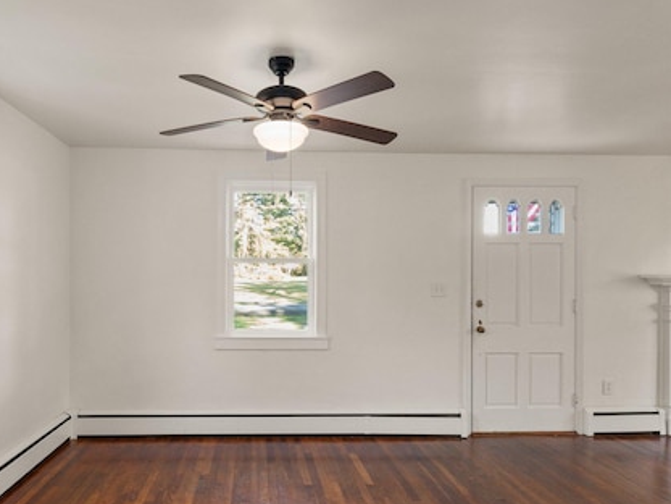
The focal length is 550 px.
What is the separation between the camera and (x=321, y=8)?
7.20ft

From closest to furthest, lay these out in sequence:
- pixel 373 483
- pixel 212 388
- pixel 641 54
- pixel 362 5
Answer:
pixel 362 5, pixel 641 54, pixel 373 483, pixel 212 388

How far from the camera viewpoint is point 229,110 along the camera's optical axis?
354 cm

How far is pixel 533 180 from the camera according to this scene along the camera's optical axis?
509 cm

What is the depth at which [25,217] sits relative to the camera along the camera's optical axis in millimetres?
3617

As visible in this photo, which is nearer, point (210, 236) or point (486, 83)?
point (486, 83)

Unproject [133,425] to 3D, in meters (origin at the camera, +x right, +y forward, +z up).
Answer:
(-1.72, 4.47, -1.47)

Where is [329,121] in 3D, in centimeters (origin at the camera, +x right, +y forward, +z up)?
(-4, 272, 63)

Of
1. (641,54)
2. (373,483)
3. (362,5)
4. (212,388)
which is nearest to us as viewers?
(362,5)

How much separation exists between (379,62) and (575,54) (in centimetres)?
92

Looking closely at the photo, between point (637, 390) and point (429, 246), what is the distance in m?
2.25

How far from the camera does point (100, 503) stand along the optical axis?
10.3ft

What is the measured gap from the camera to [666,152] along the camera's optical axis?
16.7 ft

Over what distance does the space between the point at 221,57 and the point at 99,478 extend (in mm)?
2826

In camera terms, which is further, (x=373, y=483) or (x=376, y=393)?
(x=376, y=393)

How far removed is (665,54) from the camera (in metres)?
2.83

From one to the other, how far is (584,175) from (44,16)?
452cm

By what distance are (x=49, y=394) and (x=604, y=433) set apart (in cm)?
469

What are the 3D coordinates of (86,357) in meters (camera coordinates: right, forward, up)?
(-2.13, 4.46, -0.90)

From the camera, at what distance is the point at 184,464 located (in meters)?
3.87

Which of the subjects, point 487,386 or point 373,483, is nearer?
point 373,483

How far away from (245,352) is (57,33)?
3015 millimetres

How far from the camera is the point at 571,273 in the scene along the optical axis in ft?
16.8
